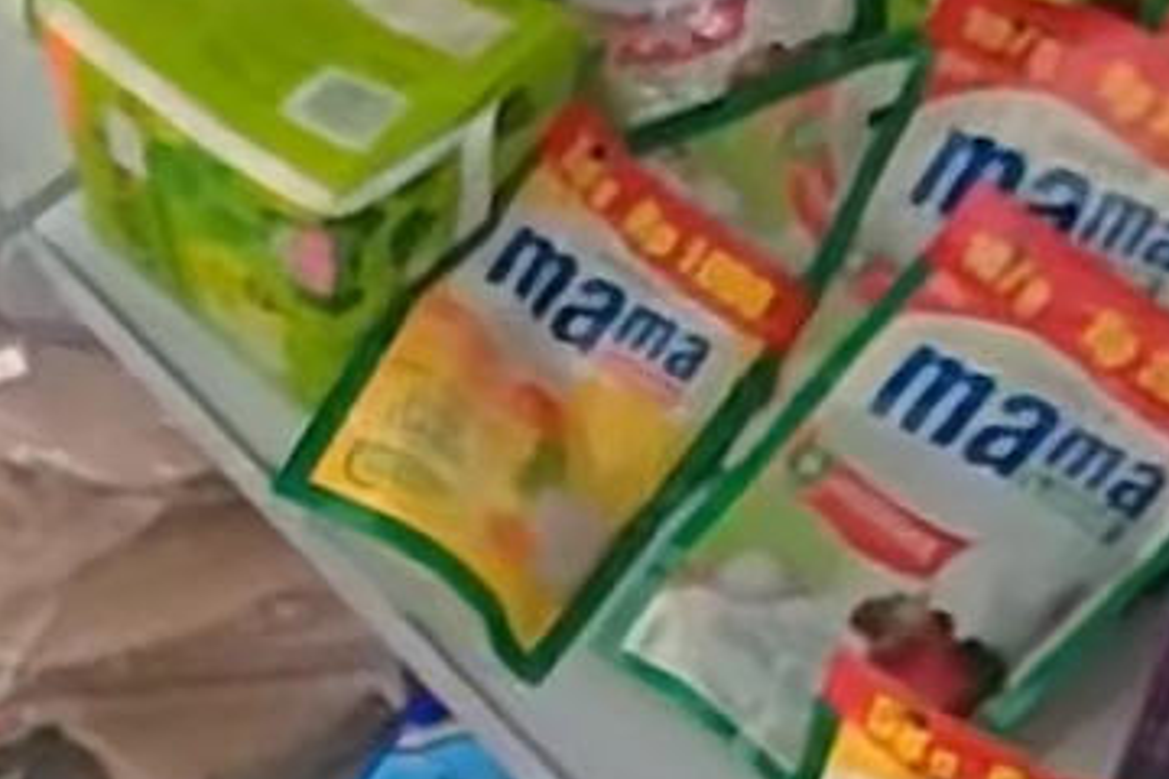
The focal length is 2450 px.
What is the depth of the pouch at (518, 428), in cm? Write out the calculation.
Edges: (707, 209), (415, 564)
Actual size: about 11.1 cm
Size in the image = sqrt((707 - 415)^2 + (564 - 209)^2) = 460 px
Distance = focal length * actual size / size in the image = 2450 * 11.1 / 460 = 59.1 cm
